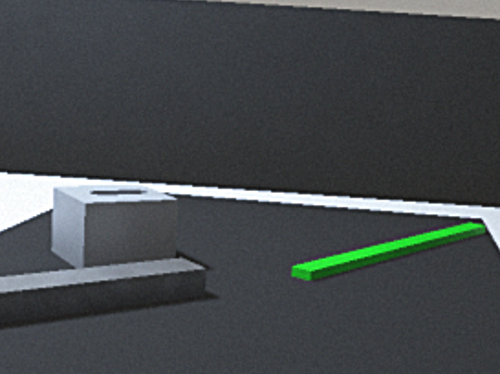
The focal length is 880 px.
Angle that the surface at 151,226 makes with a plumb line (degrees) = 0
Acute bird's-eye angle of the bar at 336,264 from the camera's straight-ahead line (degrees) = 40
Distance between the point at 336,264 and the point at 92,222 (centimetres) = 17
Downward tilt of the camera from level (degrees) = 9
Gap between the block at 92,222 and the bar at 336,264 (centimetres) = 8
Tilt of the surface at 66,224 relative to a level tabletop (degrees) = 90
